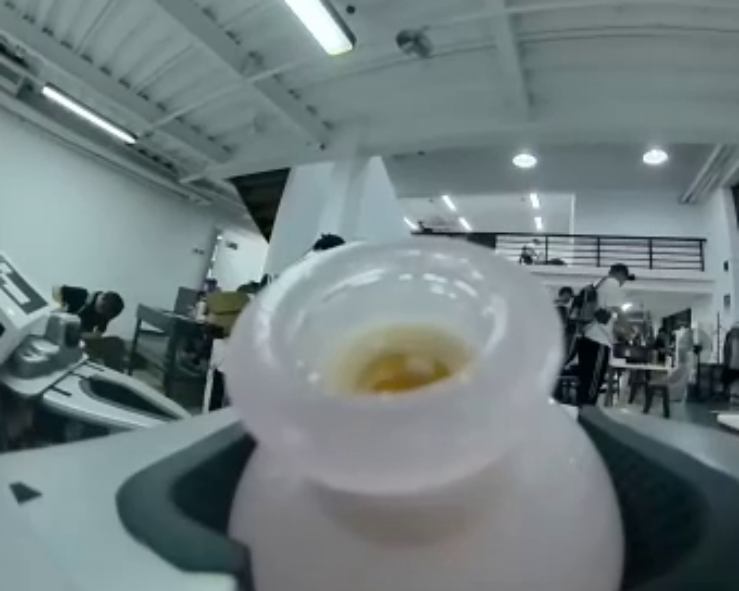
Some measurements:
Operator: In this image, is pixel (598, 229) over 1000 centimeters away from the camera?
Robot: No.
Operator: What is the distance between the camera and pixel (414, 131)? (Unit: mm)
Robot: Around 2445 millimeters.
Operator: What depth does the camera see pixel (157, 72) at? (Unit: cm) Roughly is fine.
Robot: Around 244 centimeters.
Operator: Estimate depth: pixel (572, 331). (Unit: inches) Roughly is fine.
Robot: Around 98 inches.
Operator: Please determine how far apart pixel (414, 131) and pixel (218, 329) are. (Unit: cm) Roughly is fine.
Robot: Around 252 centimeters.
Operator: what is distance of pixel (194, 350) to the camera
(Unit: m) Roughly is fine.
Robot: Around 3.46 meters.
